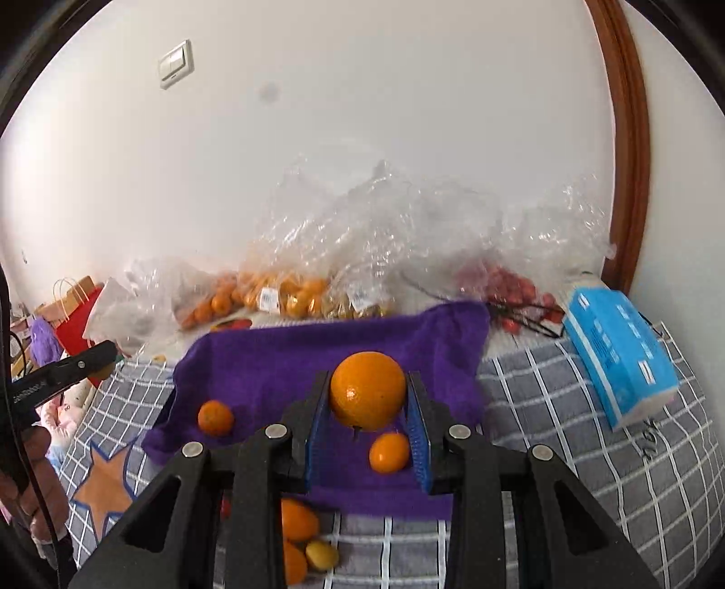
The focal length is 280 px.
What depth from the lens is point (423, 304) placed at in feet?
1.208

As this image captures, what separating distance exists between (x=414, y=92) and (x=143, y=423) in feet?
2.025

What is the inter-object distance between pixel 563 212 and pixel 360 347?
0.344m

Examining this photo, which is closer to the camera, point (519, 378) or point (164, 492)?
point (164, 492)

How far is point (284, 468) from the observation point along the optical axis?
0.064m

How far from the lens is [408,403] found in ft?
0.337

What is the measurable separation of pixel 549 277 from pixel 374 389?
367 millimetres

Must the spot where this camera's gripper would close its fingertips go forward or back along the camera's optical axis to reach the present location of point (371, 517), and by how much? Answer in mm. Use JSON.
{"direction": "forward", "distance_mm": 51}

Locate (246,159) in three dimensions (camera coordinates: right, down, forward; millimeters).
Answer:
(-207, -255, 395)

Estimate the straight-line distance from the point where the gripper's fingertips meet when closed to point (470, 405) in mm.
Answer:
119

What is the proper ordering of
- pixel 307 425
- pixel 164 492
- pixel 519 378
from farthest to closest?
pixel 519 378, pixel 307 425, pixel 164 492

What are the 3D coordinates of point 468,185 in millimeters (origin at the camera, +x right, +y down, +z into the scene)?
(159, -195, 392)

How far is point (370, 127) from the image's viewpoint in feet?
1.166

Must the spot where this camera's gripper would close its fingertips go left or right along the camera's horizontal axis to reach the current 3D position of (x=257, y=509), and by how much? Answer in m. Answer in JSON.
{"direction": "left", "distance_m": 0.025}

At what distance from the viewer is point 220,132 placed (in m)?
0.364

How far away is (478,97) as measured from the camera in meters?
0.304

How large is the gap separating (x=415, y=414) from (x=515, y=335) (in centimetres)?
27.8

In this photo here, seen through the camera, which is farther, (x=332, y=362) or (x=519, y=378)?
(x=332, y=362)

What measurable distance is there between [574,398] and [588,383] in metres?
0.025

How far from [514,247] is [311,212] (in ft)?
1.010

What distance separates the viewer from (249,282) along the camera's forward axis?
461 millimetres

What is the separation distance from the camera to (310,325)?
1.130 ft

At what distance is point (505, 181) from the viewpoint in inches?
14.76

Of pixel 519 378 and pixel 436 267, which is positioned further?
pixel 436 267

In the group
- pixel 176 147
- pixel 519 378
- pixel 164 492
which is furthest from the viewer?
pixel 176 147

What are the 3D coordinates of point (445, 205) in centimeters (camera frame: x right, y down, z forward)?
(8.9, -11.9, 29.6)

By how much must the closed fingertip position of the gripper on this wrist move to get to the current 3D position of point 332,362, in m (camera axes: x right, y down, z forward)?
(-0.043, 0.027, 0.200)
